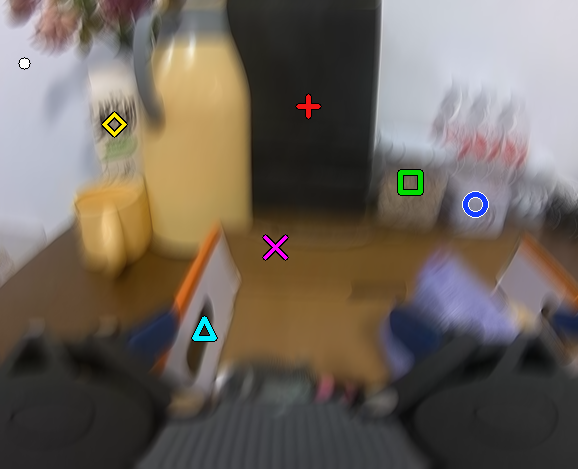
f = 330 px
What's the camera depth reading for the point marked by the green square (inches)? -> 17.9 in.
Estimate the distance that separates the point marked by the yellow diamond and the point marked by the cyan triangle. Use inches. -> 13.7 in.
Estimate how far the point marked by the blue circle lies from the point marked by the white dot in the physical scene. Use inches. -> 39.4 in.
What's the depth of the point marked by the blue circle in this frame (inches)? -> 18.0 in.
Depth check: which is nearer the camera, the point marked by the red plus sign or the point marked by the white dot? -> The point marked by the red plus sign.
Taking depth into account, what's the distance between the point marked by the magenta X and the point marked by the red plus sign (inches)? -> 9.4 in.
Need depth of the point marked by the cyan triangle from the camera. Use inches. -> 9.1 in.
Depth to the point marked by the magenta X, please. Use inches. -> 12.2 in.
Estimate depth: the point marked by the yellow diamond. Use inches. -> 16.2 in.
